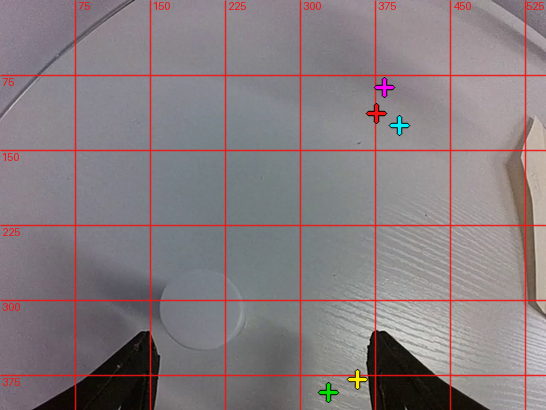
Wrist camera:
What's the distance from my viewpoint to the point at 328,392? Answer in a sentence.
The camera sees the point at 328,392 at a depth of 12.2 cm.
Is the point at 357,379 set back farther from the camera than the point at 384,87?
Nope.
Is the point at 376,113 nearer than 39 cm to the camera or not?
Yep.
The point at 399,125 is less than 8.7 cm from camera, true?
Nope.
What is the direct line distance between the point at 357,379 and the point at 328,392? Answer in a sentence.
The actual distance between the point at 357,379 and the point at 328,392 is close to 1.6 cm.
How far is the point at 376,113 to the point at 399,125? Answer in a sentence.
The distance of the point at 376,113 from the point at 399,125 is about 1.9 cm.
